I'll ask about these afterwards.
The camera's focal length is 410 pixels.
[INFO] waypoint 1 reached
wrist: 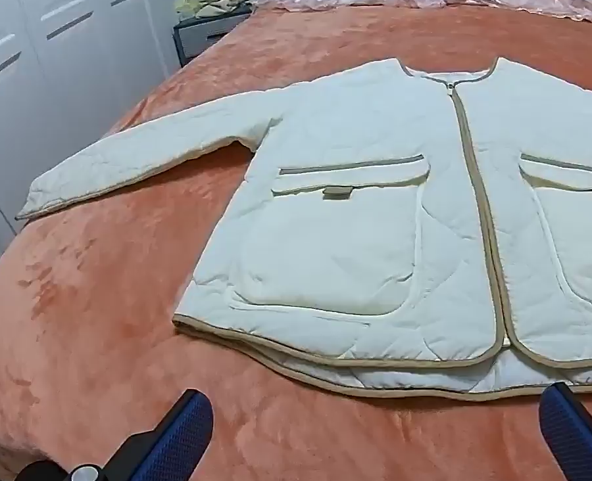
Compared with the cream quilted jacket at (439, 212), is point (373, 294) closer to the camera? yes
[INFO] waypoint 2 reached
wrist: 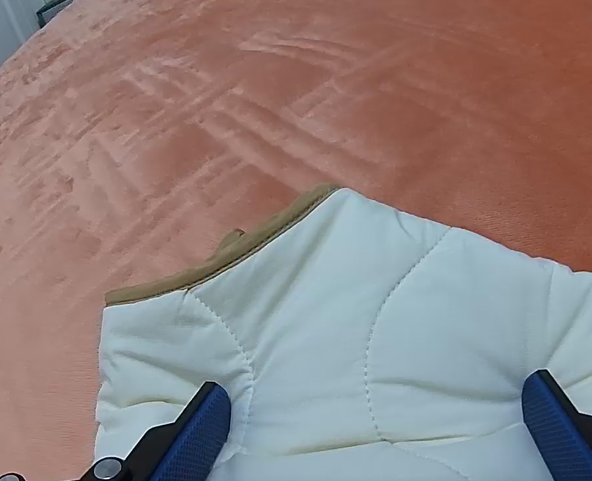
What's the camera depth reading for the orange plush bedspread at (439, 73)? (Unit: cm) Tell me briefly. The distance between the lens and the orange plush bedspread at (439, 73) is 24.2 cm.
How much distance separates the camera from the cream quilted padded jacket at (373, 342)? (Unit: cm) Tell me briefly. The depth of the cream quilted padded jacket at (373, 342) is 12.4 cm.
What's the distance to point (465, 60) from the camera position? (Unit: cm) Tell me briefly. The range from the camera to point (465, 60) is 25.0 cm.
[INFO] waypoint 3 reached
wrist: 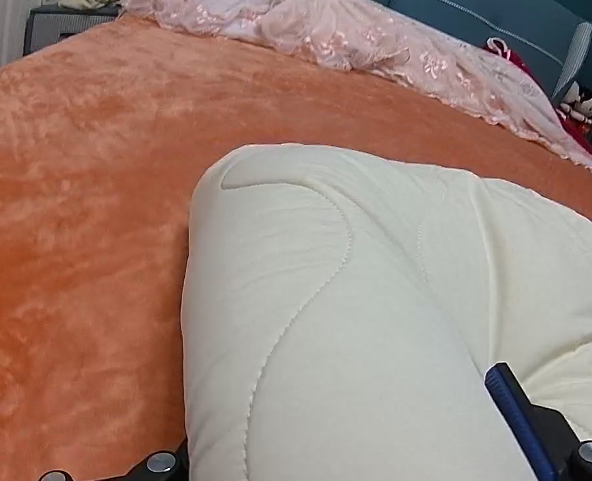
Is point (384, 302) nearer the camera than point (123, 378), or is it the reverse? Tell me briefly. Of point (384, 302) and point (123, 378), the shallower in depth is point (384, 302).
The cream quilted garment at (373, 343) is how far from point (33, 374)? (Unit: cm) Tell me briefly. The cream quilted garment at (373, 343) lies at a distance from point (33, 374) of about 18.4 cm.
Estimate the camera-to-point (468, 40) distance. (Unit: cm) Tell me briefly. The distance between the lens and point (468, 40) is 139.6 cm.
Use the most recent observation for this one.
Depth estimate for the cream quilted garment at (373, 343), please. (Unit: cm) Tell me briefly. The z-distance from the camera to the cream quilted garment at (373, 343) is 8.3 cm.
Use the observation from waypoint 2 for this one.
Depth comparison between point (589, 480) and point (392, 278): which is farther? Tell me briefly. Depth comparison of point (589, 480) and point (392, 278): the farther is point (392, 278).
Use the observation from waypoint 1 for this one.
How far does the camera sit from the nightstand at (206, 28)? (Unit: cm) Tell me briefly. Along the camera's viewing axis, the nightstand at (206, 28) is 172.7 cm out.
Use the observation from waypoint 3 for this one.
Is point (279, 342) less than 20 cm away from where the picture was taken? yes
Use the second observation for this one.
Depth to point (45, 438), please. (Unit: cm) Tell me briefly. Point (45, 438) sits 14.2 cm from the camera.
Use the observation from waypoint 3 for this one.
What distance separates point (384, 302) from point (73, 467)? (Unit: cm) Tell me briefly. The segment joining point (384, 302) and point (73, 467) has a length of 15.8 cm.
